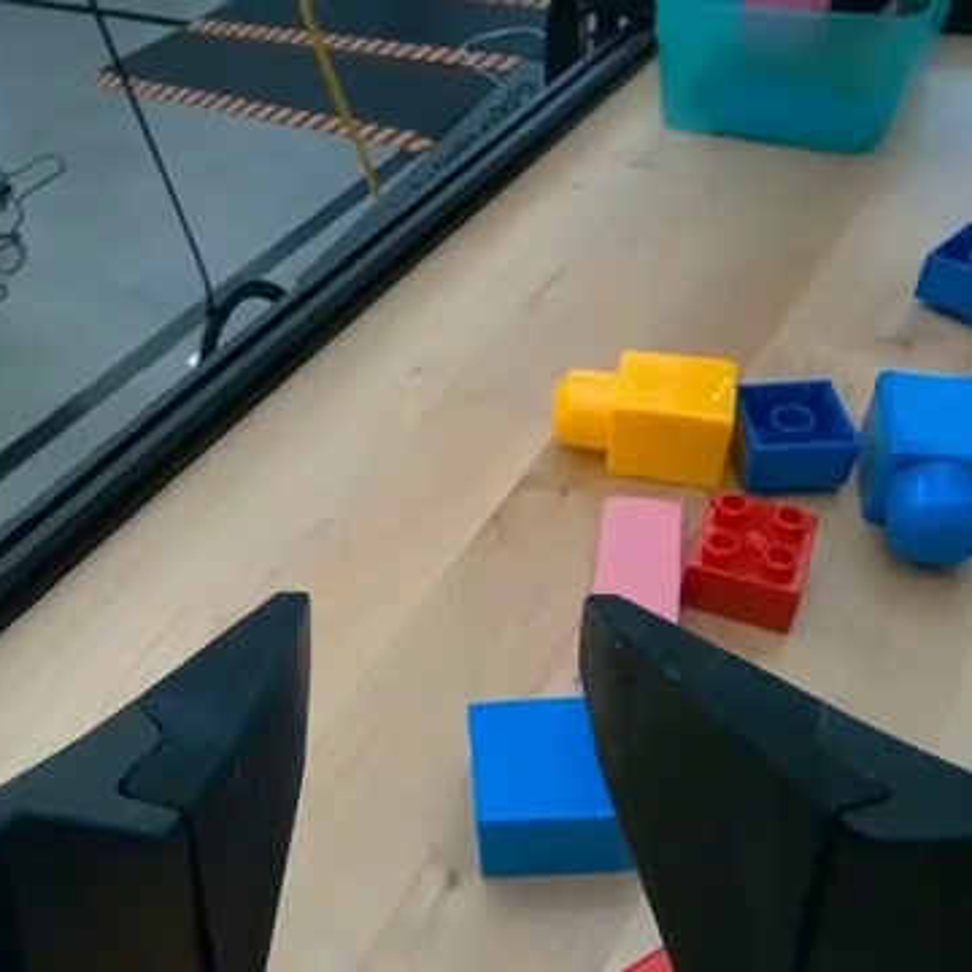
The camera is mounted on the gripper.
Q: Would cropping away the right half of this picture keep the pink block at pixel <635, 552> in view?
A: no
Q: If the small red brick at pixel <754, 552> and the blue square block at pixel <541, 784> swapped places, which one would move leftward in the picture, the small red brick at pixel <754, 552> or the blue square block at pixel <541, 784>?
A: the small red brick
